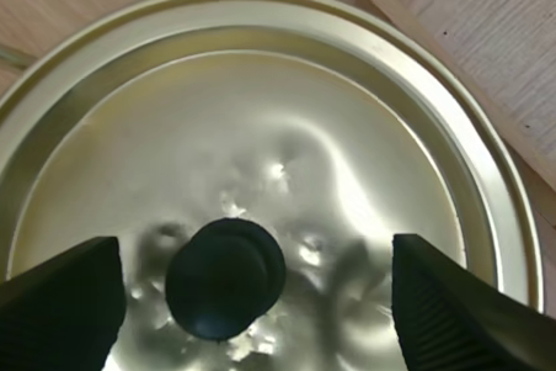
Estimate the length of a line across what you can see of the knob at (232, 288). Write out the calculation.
Real span ≈ 2.3 cm
Opposite edges: (189, 241), (259, 316)
Span in pixels = √((259 - 189)² + (316 - 241)²) = 103 px
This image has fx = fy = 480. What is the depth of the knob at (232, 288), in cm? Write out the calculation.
Distance = focal length · real span / span in pixels = 480 · 2.3 / 103 = 10.7 cm
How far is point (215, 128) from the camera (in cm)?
14.2
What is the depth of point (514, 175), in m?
0.139
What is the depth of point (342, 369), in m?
0.128
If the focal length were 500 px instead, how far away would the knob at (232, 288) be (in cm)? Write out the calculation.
Distance = focal length · real span / span in pixels = 500 · 2.3 / 103 = 11.2 cm
